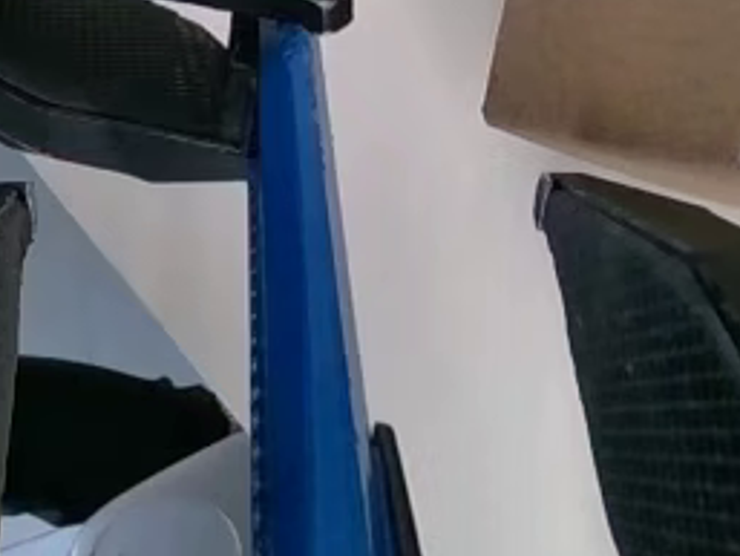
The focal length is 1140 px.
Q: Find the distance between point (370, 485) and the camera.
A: around 8 centimeters
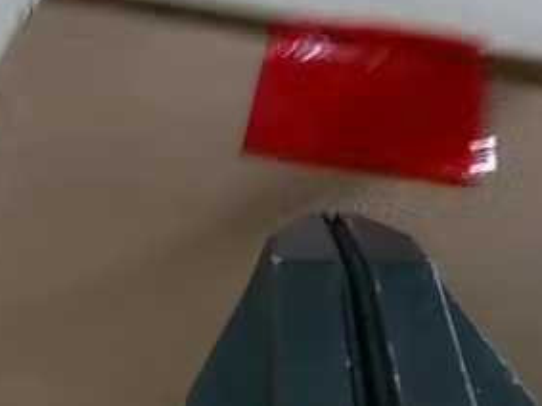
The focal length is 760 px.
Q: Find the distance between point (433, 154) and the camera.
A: around 14 centimeters
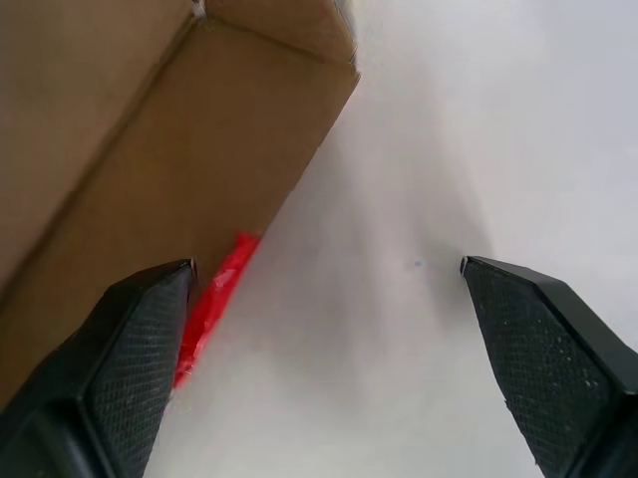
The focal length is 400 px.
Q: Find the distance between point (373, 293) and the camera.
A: around 11 centimeters
